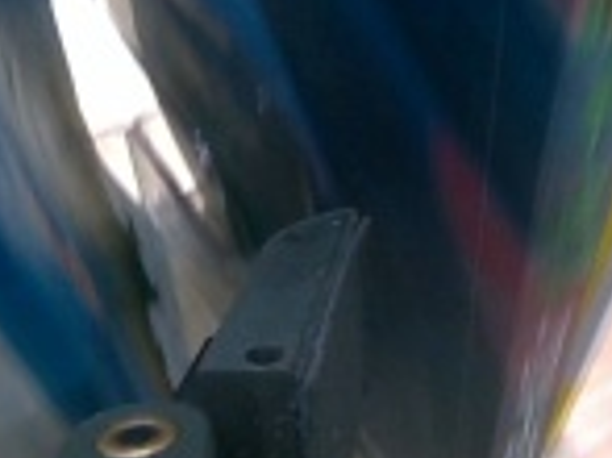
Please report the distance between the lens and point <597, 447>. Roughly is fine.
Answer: 278 mm.
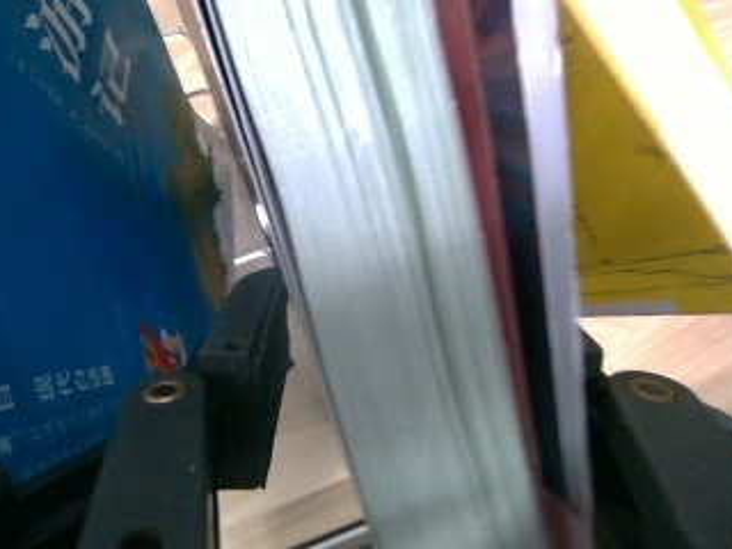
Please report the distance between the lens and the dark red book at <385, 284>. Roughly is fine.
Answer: 68 mm.
